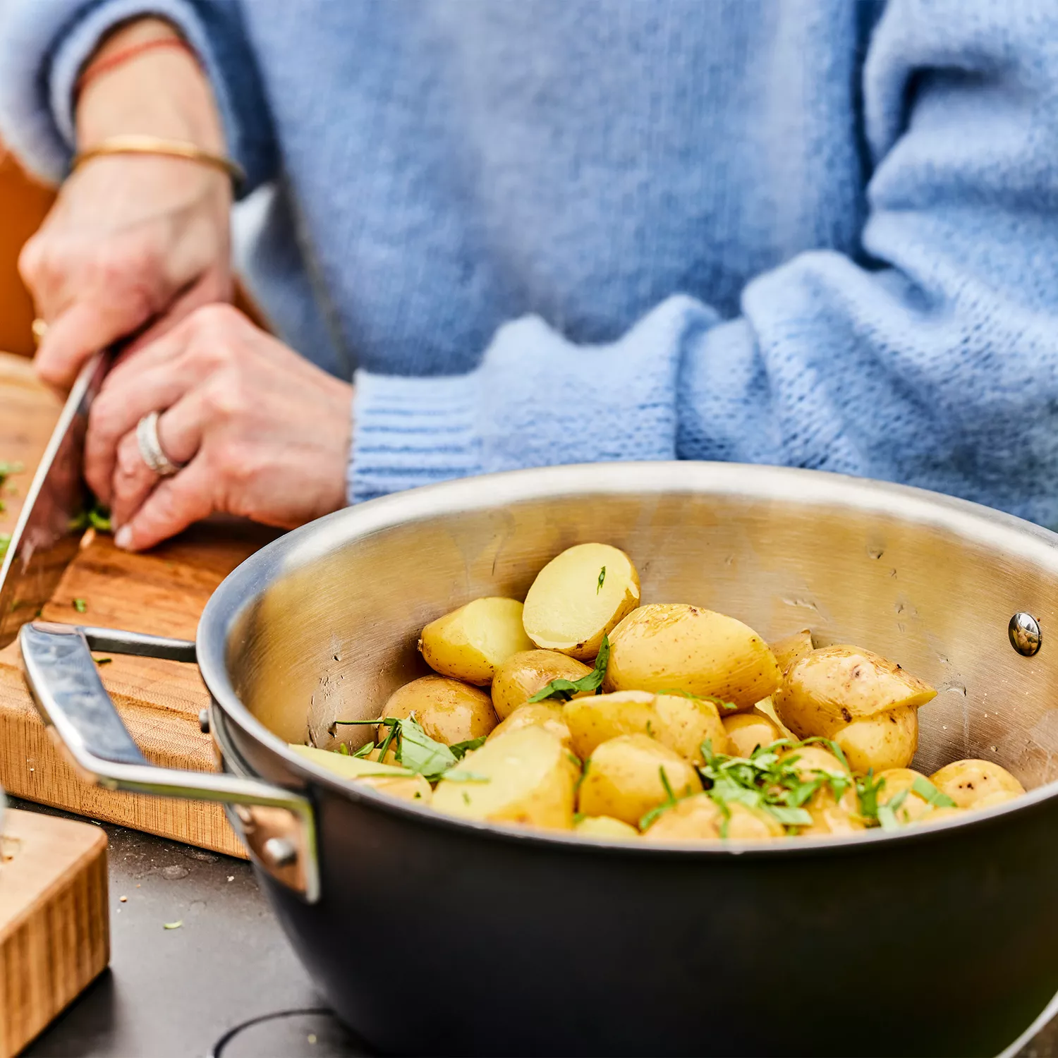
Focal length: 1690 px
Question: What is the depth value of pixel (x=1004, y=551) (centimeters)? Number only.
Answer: 48.4

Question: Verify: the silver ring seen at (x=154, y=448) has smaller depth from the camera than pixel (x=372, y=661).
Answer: No

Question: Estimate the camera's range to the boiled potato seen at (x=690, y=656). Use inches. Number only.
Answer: 18.2

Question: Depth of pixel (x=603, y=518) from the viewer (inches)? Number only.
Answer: 20.7

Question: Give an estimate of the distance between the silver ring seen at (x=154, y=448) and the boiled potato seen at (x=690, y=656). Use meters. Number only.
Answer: 0.272

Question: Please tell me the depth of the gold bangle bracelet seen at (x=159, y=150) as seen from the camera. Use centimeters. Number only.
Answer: 71.6

